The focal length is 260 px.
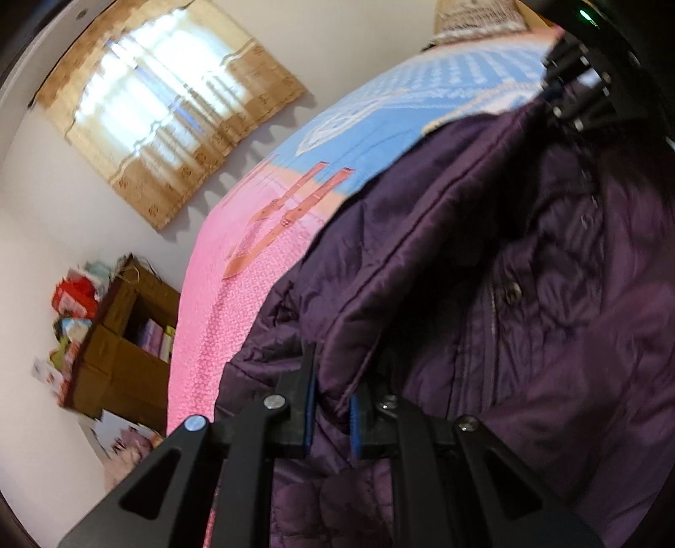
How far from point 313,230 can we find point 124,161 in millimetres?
1848

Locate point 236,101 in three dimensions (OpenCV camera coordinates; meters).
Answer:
(-0.619, -1.241, 1.309)

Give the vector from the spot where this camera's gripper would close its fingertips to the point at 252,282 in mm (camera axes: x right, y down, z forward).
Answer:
(-101, -44, 200)

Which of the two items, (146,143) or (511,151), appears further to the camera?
(146,143)

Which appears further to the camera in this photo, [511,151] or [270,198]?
[270,198]

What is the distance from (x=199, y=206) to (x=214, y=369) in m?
1.766

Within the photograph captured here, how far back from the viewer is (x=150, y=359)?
3.927ft

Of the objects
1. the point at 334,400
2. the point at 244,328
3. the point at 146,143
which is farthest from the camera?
the point at 146,143

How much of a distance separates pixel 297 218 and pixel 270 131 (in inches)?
62.90

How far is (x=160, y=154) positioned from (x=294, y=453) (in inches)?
76.10

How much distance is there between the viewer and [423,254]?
0.099 meters

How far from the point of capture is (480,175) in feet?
0.325

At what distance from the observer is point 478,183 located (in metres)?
0.099

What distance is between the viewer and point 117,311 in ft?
3.892

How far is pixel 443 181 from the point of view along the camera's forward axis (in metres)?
0.103

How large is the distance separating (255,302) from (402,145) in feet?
0.969

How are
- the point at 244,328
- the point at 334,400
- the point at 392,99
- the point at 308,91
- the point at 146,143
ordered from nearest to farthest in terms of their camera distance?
the point at 334,400
the point at 244,328
the point at 392,99
the point at 146,143
the point at 308,91

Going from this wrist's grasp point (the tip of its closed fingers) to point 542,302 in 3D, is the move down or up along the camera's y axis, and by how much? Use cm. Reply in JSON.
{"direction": "up", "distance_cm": 2.8}

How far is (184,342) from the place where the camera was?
38.1cm

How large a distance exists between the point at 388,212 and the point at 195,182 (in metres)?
1.804

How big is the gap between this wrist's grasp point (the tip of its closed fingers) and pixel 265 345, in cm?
6.0

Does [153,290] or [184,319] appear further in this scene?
[153,290]

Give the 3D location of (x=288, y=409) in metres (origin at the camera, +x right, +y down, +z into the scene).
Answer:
(-0.013, 0.036, 0.072)

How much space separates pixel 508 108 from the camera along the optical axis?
23.1cm

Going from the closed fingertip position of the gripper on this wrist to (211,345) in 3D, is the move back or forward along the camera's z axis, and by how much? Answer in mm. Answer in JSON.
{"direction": "forward", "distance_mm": 164}

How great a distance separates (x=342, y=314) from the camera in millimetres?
96

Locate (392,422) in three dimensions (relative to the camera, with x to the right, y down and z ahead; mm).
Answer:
(18, 39, 69)
